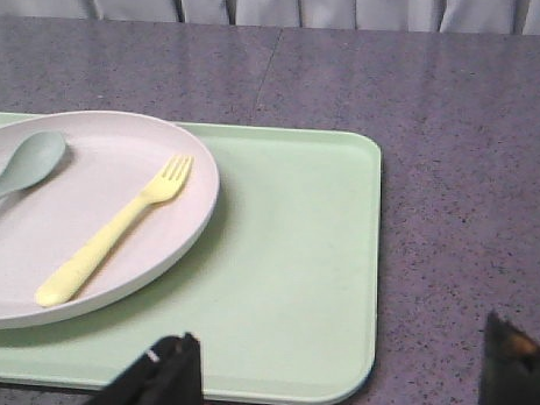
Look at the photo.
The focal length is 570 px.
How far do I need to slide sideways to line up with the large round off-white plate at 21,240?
216 millimeters left
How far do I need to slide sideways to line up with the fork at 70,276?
165 millimeters left
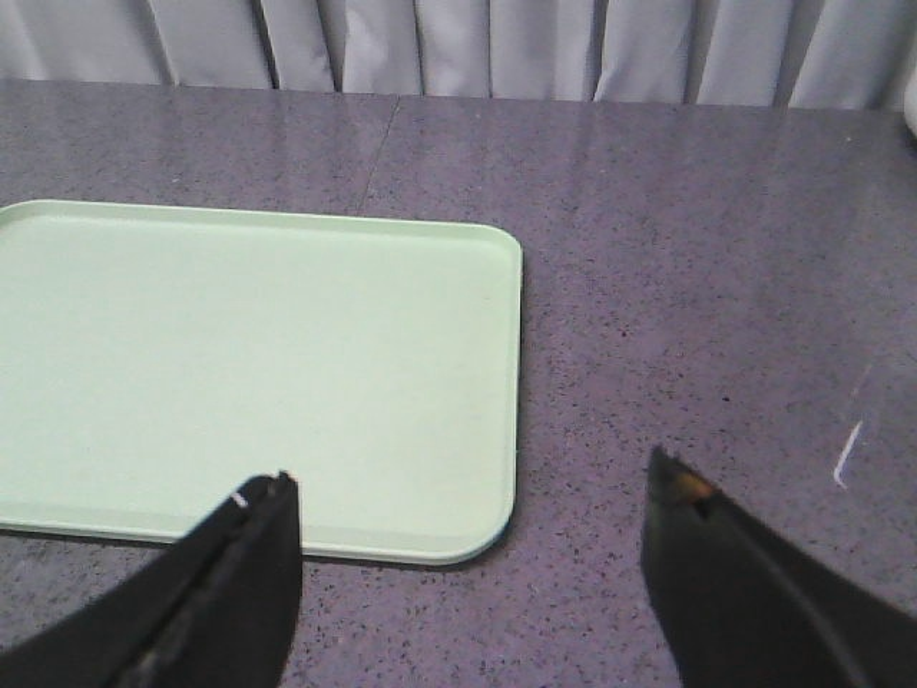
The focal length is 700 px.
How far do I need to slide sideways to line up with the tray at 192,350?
154 millimeters left
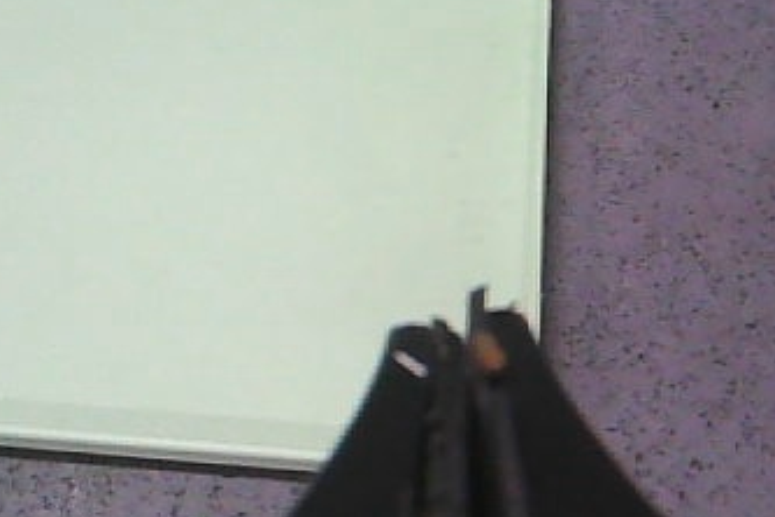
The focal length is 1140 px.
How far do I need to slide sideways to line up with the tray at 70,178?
129 millimeters left
